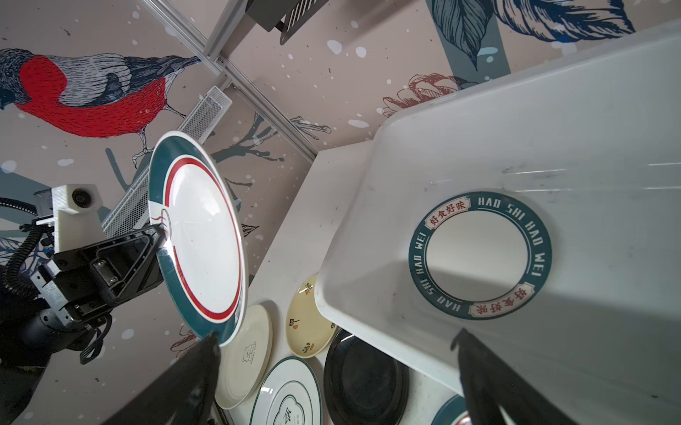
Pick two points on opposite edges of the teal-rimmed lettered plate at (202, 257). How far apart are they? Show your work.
Physical size ≈ 16.1 cm
Edges: (176, 131), (216, 331)
Size in the image = √((216 − 176)² + (331 − 131)²) = 204 px
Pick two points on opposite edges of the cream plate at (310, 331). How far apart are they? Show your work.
Physical size ≈ 13.8 cm
Edges: (295, 293), (319, 352)
Size in the image = √((319 − 295)² + (352 − 293)²) = 64 px
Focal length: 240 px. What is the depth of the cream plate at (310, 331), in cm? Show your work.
Depth = focal length × physical size / size in the image = 240 × 13.8 / 64 = 51.8 cm
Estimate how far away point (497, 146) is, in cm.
34.5
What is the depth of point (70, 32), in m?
0.511
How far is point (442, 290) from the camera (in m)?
0.342
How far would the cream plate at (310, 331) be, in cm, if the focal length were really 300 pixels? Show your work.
Depth = focal length × physical size / size in the image = 300 × 13.8 / 64 = 64.7 cm
